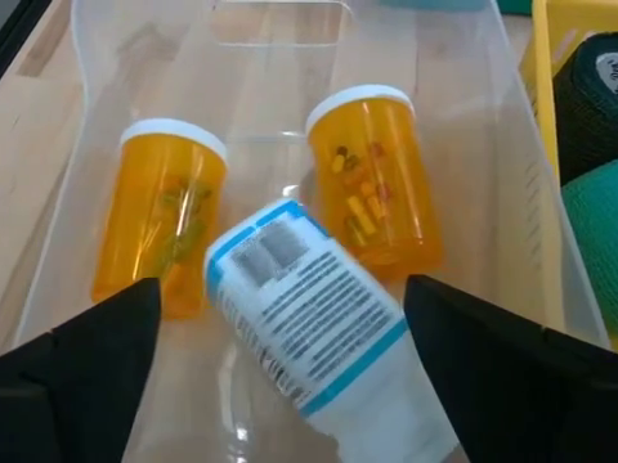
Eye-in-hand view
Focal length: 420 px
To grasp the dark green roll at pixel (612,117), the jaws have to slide right.
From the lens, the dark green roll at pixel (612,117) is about 14.5 centimetres away.
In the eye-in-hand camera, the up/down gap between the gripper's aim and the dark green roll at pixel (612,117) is 4.2 centimetres up.
